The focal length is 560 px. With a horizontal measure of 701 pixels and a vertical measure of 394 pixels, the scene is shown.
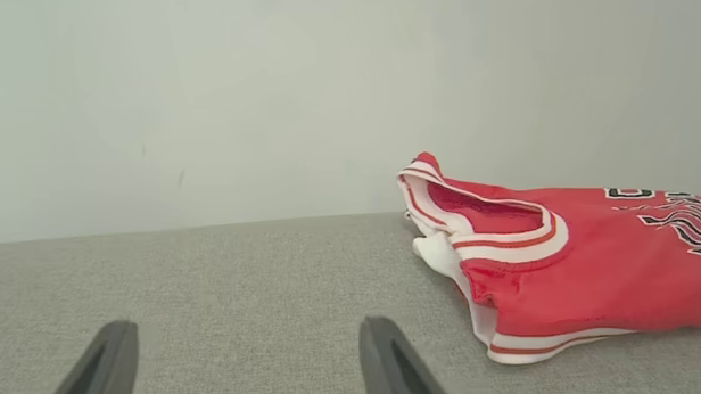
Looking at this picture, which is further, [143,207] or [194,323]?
[143,207]

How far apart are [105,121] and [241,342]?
1.287 feet

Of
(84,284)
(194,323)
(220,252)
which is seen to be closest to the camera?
(194,323)

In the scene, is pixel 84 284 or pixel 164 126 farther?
pixel 164 126

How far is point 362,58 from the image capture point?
591 millimetres

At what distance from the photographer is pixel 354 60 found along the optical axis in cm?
59.1

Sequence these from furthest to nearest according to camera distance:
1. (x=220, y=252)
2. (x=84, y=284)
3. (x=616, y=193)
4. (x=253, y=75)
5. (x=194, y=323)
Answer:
(x=253, y=75) > (x=616, y=193) > (x=220, y=252) > (x=84, y=284) > (x=194, y=323)

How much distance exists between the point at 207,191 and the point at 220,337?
1.142 feet

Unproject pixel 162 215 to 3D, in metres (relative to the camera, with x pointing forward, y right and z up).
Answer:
(0.615, -0.214, -0.017)

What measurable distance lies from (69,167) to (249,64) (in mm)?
226

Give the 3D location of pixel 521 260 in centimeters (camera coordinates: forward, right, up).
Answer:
(30.0, 8.8, -3.3)

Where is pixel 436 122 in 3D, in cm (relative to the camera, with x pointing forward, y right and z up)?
(61.7, 8.6, 7.4)

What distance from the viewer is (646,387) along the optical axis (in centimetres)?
25.3

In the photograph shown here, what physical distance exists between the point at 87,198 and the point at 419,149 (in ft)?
1.21

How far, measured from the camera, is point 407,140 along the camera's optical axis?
61.9cm

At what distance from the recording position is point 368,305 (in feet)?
1.03

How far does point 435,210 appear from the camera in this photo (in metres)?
0.42

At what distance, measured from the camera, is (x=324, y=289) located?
335 mm

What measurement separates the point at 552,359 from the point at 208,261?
227 millimetres

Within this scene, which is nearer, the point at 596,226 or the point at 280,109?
the point at 596,226

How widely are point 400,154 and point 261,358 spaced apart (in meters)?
0.39

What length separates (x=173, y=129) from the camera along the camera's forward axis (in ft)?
1.94

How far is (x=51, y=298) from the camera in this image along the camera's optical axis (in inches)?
12.98
